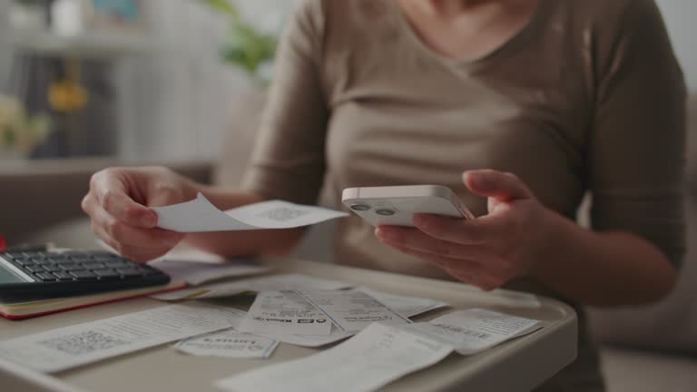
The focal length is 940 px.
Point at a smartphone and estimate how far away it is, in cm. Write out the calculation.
Location: (403, 203)
Edges: (341, 200), (464, 204)
Size in pixels = √((464 − 341)² + (204 − 200)²) = 123 px
Physical size ≈ 7.5 cm
Depth = focal length × physical size / size in pixels = 940 × 7.5 / 123 = 57.3 cm
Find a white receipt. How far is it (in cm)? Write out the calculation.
Location: (256, 287)
Edges: (154, 296), (350, 285)
Size in pixels = √((350 − 154)² + (296 − 285)²) = 196 px
Physical size ≈ 14.8 cm
Depth = focal length × physical size / size in pixels = 940 × 14.8 / 196 = 71.0 cm
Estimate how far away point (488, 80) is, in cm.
84.1
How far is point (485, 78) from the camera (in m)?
0.842
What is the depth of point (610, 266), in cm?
78.1
